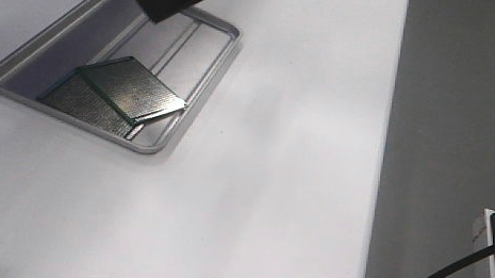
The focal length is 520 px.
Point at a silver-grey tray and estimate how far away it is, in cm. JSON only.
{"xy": [186, 50], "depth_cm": 52.4}
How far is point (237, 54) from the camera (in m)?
0.552
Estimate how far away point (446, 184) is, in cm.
177.6
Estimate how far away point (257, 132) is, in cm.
47.5
